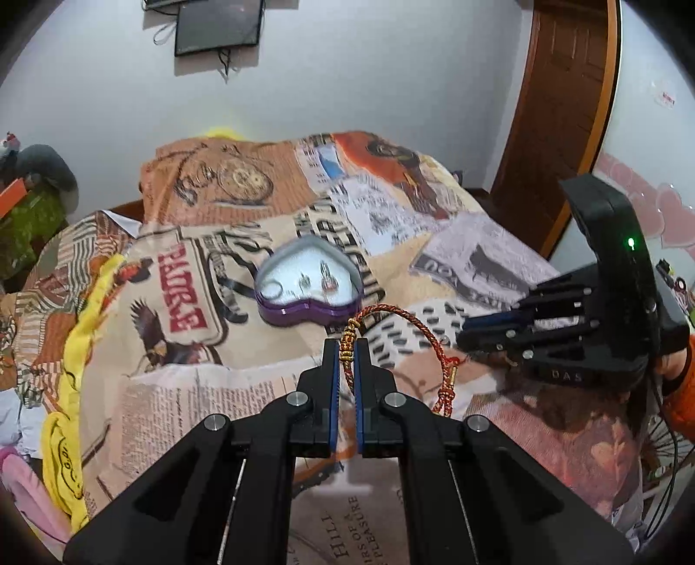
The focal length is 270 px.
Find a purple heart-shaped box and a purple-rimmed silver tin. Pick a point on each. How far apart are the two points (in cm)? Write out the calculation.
Purple heart-shaped box: at (309, 281), depth ~ 25.4 cm
Purple-rimmed silver tin: at (307, 308), depth ~ 23.5 cm
Difference in the image plane ~ 2.4 cm
Depth difference = 25.4 - 23.5 = 1.9 cm
Distance = sqrt(difference in the image plane**2 + depth difference**2) = sqrt(2.4**2 + 1.9**2) = 3.1 cm
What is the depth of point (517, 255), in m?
0.361
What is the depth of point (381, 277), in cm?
29.3
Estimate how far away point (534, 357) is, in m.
0.124
